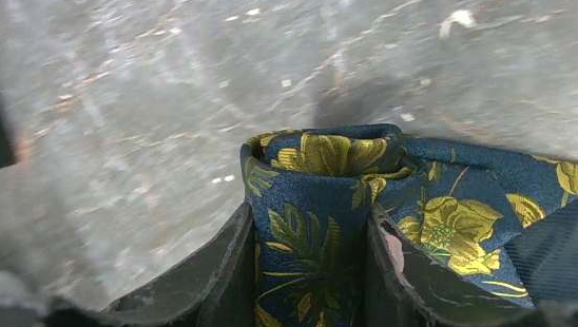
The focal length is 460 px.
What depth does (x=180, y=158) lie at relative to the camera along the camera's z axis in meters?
0.229

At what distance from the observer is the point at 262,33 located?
19.4cm

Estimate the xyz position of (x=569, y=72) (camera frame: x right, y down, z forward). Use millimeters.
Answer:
(99, -32, 153)

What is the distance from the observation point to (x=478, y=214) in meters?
0.165

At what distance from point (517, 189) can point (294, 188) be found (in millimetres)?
95

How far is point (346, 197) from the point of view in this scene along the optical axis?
11.9 centimetres

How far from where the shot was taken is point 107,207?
0.846ft

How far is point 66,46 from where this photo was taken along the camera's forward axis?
23.7 centimetres

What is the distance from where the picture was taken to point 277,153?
5.29 inches

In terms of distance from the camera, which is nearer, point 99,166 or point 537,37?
point 537,37

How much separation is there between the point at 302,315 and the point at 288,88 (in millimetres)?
103

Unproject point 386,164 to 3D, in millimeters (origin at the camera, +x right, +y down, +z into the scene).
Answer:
(32, 0, 147)

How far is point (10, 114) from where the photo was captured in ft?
0.876

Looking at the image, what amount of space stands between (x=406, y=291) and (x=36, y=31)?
0.788ft

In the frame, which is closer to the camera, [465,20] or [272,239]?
[272,239]

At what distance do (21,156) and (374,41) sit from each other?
8.52 inches

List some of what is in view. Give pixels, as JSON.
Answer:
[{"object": "navy tie", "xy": [327, 166]}]

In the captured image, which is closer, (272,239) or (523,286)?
(272,239)
